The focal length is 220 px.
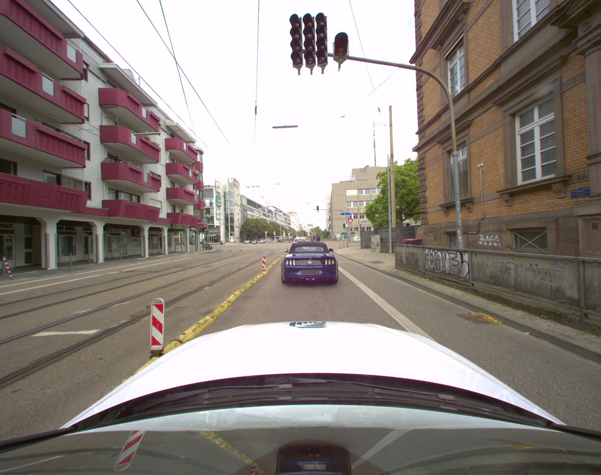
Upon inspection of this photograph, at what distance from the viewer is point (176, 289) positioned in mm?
6861

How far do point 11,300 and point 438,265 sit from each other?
480 inches

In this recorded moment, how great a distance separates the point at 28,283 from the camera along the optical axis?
9.55 metres

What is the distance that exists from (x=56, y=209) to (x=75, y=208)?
80 cm

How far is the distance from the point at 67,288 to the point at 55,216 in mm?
9307

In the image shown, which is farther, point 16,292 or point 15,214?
point 15,214

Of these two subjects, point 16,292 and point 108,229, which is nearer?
point 16,292

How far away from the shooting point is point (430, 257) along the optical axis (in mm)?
7027

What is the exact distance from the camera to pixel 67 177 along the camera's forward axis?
47.4ft

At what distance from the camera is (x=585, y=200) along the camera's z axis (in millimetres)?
4998

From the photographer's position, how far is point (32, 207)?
11704mm

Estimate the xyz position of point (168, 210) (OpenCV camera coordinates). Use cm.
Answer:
(-1546, -293, 2561)

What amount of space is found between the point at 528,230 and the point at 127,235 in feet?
103

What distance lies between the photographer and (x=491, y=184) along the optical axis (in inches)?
313

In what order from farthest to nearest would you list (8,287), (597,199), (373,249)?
(373,249)
(8,287)
(597,199)

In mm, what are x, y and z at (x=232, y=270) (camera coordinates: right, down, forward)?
(-3536, 1643, 11016)

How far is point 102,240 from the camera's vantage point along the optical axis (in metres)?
16.8

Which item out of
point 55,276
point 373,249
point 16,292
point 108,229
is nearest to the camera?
point 16,292

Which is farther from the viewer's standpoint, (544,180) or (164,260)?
(164,260)

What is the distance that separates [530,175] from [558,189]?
1.32 m

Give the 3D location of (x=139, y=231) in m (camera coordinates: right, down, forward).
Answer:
(-18.86, -0.54, 25.65)

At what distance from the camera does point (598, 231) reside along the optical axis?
4.79 meters

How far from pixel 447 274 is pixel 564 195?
3.48 metres
